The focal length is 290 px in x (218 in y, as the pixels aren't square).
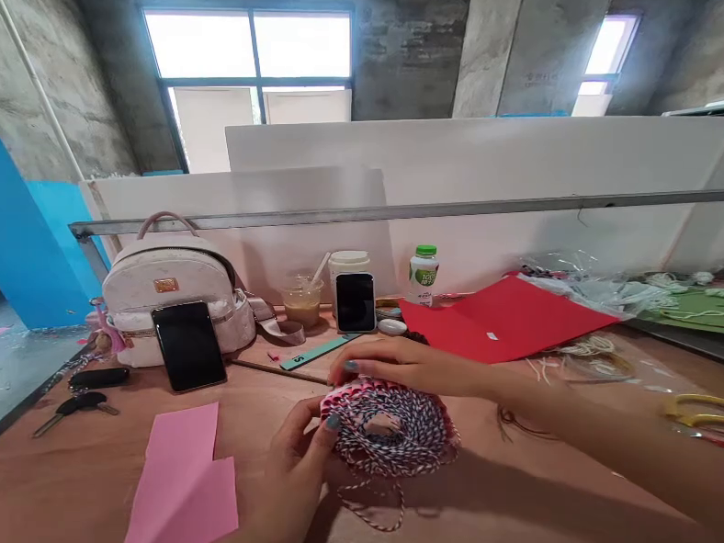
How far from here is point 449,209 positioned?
628 mm

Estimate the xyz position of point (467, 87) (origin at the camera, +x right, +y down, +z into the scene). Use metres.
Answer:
(0.661, -1.588, 2.091)

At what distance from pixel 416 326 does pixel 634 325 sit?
0.408 m

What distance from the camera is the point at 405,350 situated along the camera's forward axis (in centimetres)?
27.4

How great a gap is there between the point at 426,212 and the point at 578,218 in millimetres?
404

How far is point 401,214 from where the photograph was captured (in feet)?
2.003

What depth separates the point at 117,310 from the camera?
36.7 cm

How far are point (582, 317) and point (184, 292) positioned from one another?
698mm

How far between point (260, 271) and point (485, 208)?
51.7cm

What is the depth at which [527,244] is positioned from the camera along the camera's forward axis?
2.593 feet

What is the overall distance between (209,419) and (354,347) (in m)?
0.248

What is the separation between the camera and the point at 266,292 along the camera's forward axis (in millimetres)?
678

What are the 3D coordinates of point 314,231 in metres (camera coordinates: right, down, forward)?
(-0.109, -0.119, 0.640)

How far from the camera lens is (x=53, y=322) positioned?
198.5 cm

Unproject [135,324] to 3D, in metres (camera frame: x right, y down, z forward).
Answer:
(-0.327, 0.102, 0.367)

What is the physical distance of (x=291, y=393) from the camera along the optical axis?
0.398 m

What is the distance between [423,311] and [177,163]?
12.533 ft

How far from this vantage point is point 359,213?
589mm
